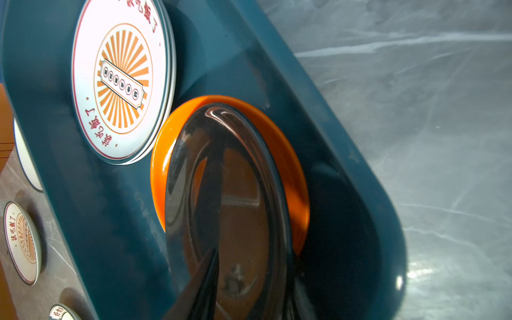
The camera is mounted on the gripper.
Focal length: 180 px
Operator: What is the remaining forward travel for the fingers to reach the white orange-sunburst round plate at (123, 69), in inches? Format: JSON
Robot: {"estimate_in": 6}
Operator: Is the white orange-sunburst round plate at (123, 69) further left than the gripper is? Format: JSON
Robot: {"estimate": true}
